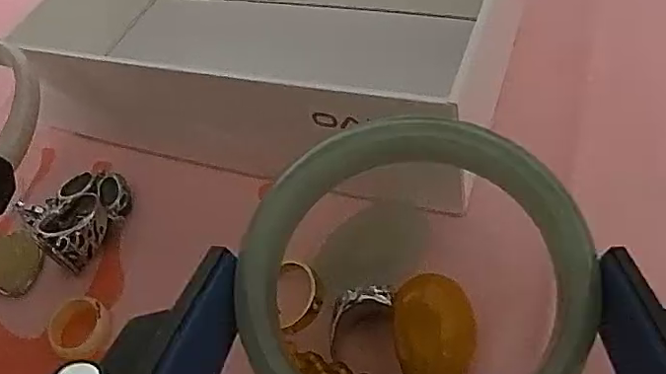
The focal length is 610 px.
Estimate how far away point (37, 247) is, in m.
0.18
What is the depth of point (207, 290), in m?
0.10
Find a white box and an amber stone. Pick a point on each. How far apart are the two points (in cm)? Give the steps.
White box: at (243, 40), depth ≈ 25.1 cm
Amber stone: at (434, 321), depth ≈ 13.8 cm
Gap across the image ≈ 11.1 cm
Depth gap = 25.1 - 13.8 = 11.3 cm
Total distance = √(gap across the image² + depth gap²) = √(11.1² + 11.3²) = 15.8 cm
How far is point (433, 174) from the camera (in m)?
0.17
